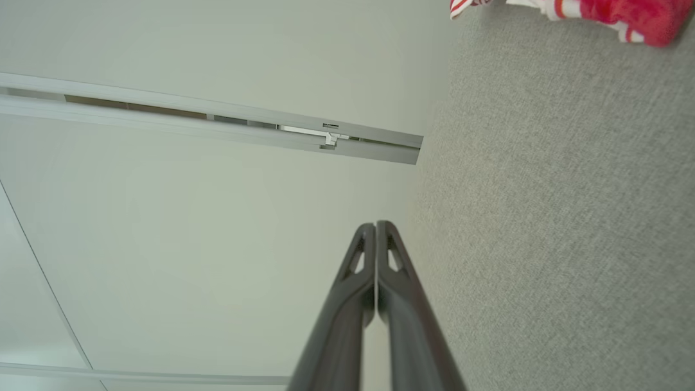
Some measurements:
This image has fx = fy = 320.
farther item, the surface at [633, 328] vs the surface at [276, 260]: The surface at [276, 260]
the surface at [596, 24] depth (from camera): 163mm
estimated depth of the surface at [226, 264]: 911mm
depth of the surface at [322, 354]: 61mm
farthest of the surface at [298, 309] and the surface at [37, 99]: The surface at [298, 309]
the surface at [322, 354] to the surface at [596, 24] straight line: 212mm
